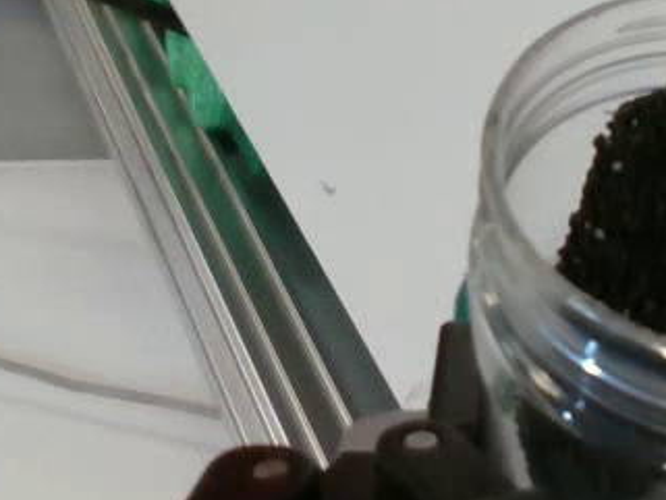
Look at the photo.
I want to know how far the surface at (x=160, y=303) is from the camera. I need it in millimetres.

946 mm

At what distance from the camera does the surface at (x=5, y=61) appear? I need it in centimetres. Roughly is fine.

112 cm

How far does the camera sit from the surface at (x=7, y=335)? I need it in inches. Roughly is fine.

35 in

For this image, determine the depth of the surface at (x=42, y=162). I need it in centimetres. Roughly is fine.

103 cm

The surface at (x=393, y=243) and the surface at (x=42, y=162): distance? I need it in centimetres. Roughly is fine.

48 cm

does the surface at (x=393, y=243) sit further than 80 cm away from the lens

Nope

